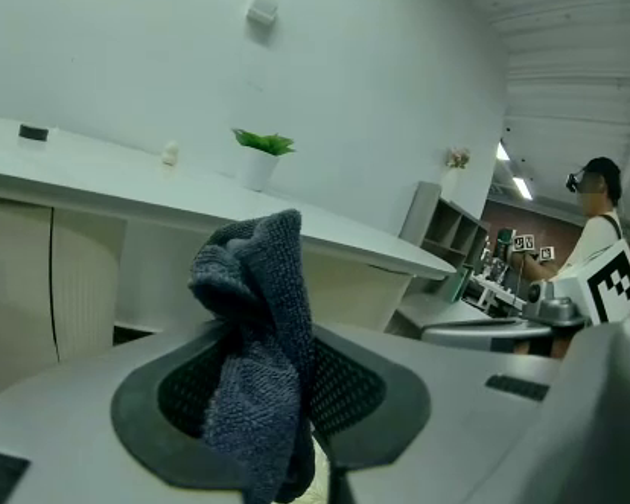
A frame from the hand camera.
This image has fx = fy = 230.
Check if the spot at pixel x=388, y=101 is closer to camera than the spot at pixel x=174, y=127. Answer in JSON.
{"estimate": false}
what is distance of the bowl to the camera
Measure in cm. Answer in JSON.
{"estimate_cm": null}
